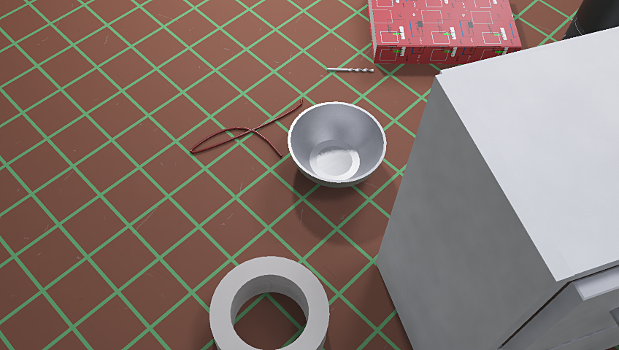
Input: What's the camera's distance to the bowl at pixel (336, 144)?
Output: It's 748 millimeters away.
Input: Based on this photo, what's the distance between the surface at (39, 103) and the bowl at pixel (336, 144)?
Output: I get 380 millimeters.
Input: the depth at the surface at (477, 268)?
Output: The depth is 425 millimeters.
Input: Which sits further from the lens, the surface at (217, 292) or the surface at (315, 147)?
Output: It would be the surface at (315, 147).
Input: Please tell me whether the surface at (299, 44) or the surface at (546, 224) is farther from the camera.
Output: The surface at (299, 44), by depth.
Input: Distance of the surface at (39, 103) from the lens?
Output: Around 769 millimeters.
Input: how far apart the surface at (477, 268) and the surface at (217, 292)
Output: roughly 273 millimeters
